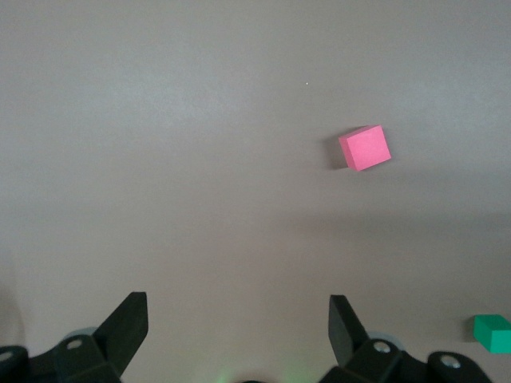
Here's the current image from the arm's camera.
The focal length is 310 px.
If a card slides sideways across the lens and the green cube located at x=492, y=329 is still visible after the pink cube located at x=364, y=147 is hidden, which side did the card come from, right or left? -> left
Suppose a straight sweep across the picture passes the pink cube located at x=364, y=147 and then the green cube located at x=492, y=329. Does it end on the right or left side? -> right
